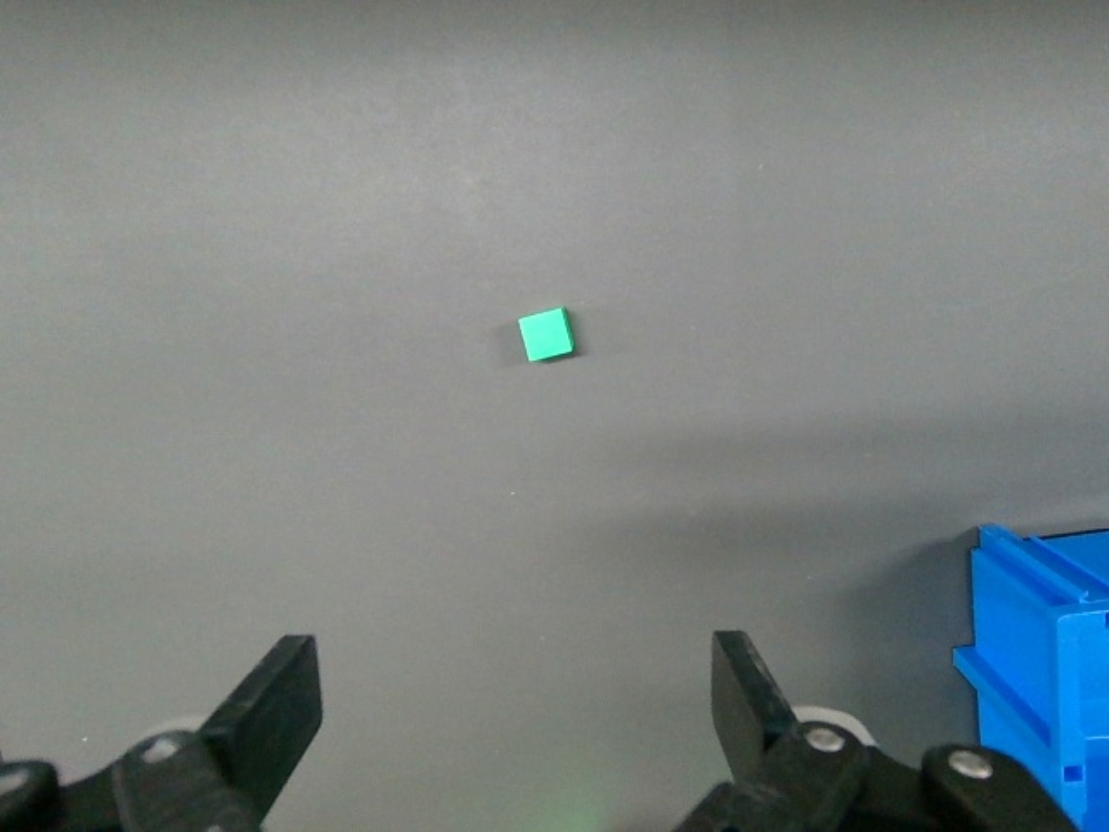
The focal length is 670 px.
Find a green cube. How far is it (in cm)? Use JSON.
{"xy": [548, 338], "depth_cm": 53.6}
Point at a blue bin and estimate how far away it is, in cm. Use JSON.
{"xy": [1033, 663], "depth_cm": 50.5}
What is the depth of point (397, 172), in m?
0.547
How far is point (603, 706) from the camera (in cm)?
64.5
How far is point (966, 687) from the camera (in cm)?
61.9
